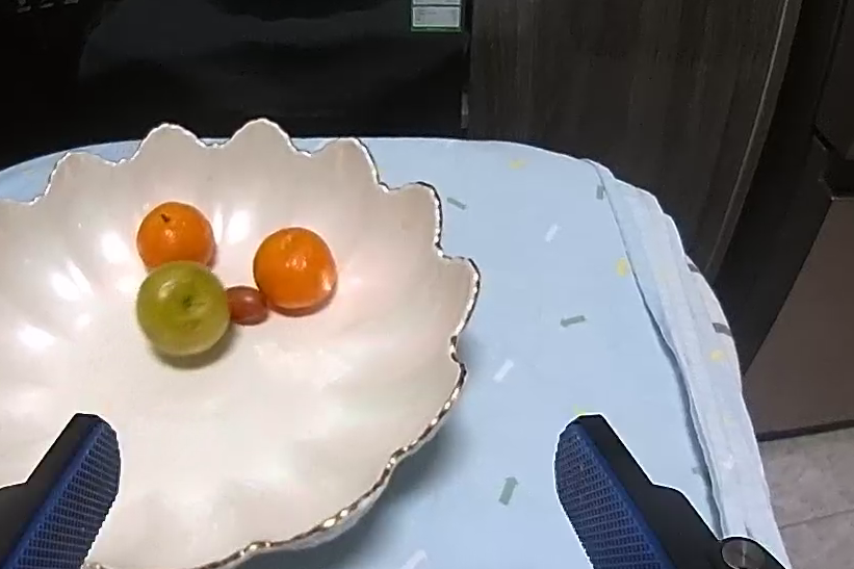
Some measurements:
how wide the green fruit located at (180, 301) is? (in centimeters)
4.5 cm
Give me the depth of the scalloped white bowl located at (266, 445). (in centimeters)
28.3 cm
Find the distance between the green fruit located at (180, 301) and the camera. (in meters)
0.302 m
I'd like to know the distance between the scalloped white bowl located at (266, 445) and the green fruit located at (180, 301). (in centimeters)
8.1 cm
